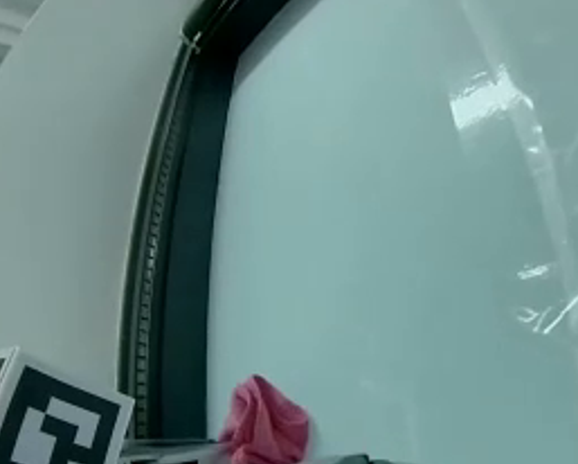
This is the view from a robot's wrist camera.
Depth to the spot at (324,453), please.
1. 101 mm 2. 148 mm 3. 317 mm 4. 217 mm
4
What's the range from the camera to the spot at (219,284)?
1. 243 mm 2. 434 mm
2
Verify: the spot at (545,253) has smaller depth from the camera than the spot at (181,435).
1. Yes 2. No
1
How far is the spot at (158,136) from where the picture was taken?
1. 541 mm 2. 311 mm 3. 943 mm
1
